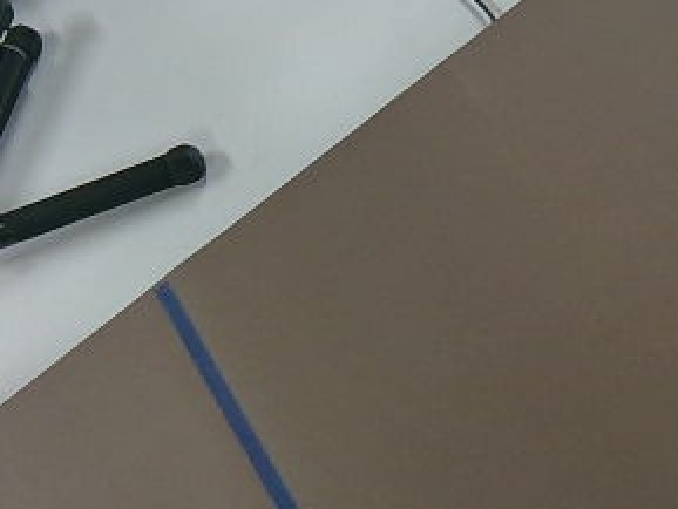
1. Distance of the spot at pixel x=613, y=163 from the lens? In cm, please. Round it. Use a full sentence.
Along the camera's viewing axis, the spot at pixel x=613, y=163 is 55 cm out.
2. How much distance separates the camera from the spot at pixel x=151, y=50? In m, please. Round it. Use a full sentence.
Measured from the camera, the spot at pixel x=151, y=50 is 0.85 m away.
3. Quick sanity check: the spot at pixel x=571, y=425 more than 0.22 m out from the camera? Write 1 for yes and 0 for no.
1
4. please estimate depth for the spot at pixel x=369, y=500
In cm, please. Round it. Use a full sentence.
The spot at pixel x=369, y=500 has a depth from the camera of 54 cm.
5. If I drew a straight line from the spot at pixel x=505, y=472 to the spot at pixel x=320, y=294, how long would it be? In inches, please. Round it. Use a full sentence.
The segment joining the spot at pixel x=505, y=472 and the spot at pixel x=320, y=294 has a length of 6 in.
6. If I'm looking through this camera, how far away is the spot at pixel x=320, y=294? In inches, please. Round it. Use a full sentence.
The spot at pixel x=320, y=294 has a depth from the camera of 23 in.
